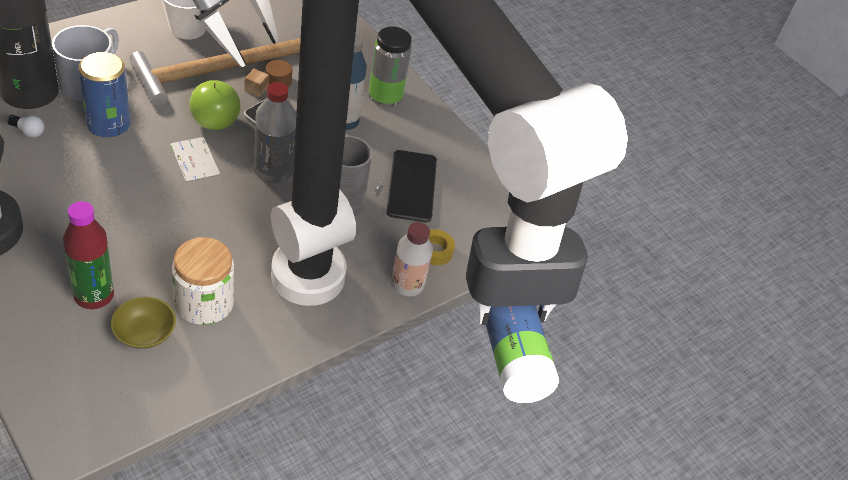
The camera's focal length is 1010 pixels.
Operator: The jar at column 203, row 280 less wide than 0.13 metres?
Robot: Yes
Operator: Sanity check: how long is the jar at column 203, row 280 really? (in metres)
Robot: 0.12
Operator: From this vantage point, how far off is the bulb at column 27, row 125? (in metres)
Robot: 1.52
Operator: Quick one: the block at column 256, row 82 or the jar at column 203, row 280, which is farther out from the camera?
Robot: block
